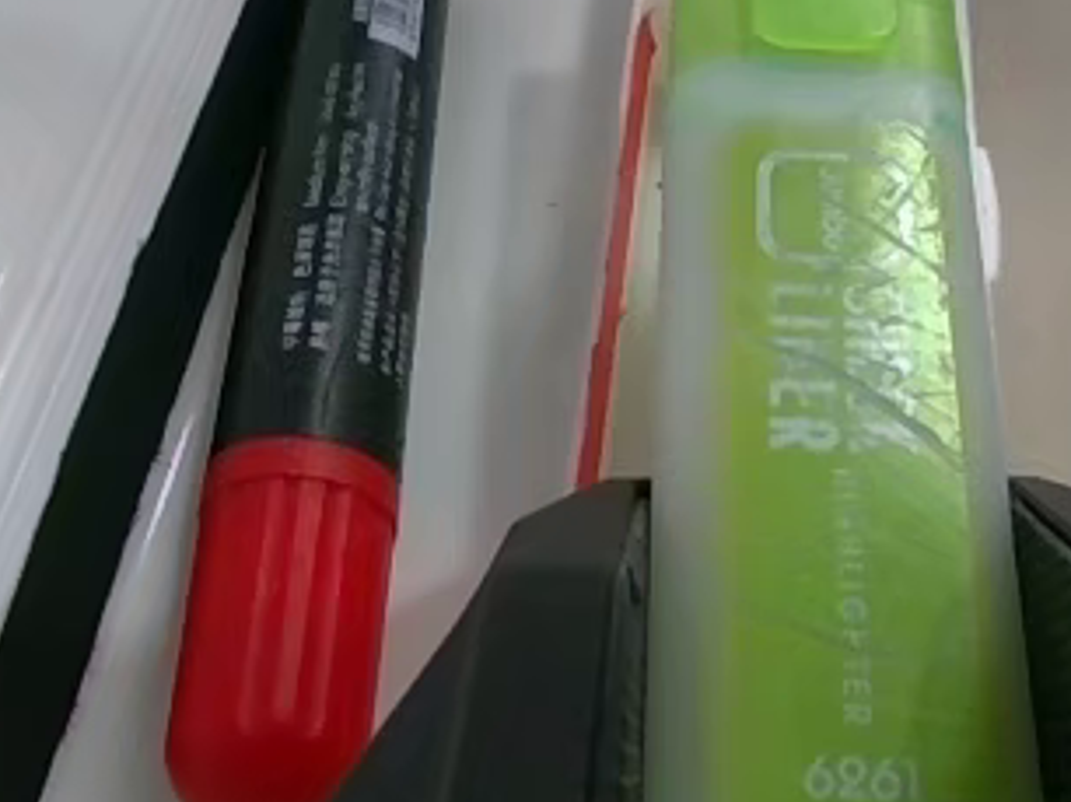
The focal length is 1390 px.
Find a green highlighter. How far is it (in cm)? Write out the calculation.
Location: (848, 467)
Opposite edges: (654, 460), (997, 468)
Size in pixels = √((997 − 654)² + (468 − 460)²) = 343 px
Physical size ≈ 2.3 cm
Distance from the camera = focal length × physical size ÷ size in pixels = 1390 × 2.3 ÷ 343 = 9.3 cm
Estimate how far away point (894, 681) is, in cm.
8.4
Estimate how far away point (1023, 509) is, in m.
0.093
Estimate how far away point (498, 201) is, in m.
0.160
